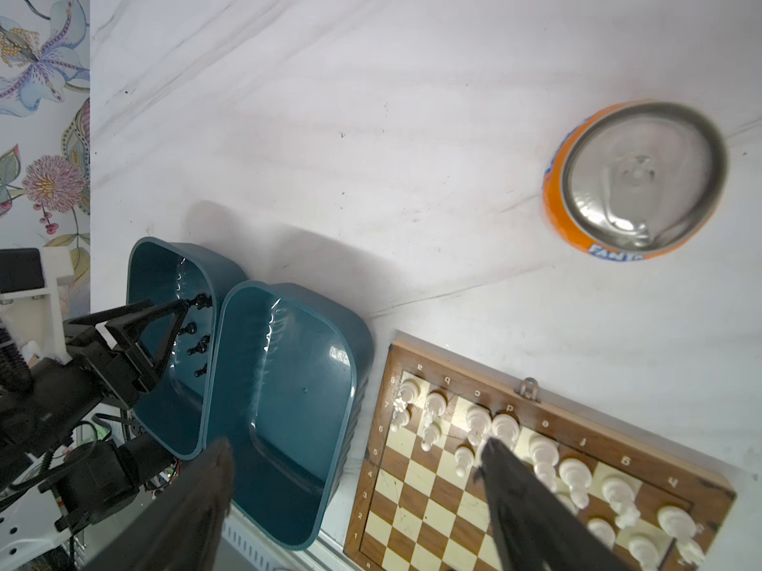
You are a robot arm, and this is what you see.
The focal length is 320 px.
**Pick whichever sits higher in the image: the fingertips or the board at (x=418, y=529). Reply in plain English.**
In the image, the fingertips appear higher than the board at (x=418, y=529).

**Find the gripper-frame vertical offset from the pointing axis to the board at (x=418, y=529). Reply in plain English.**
It's 25.7 cm down.

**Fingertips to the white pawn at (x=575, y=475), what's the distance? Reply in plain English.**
roughly 23.0 cm

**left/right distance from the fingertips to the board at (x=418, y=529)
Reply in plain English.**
Estimate: 6.4 cm to the right.

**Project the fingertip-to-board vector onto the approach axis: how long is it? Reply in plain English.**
11.0 cm forward.

